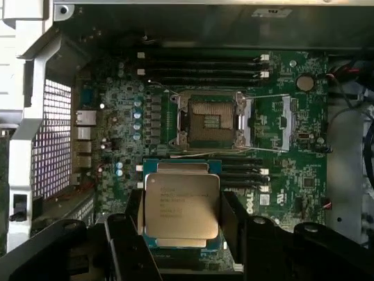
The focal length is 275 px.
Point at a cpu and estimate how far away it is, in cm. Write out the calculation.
Pixel: (181, 211)
Opposite edges: (179, 247), (182, 160)
Apparent size = sqrt((182 - 179)^2 + (247 - 160)^2) = 87 px
Actual size ≈ 4.4 cm
Depth = focal length * actual size / apparent size = 275 * 4.4 / 87 = 13.9 cm
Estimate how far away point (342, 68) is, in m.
0.334
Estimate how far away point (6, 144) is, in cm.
30.6
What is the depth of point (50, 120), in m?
0.261
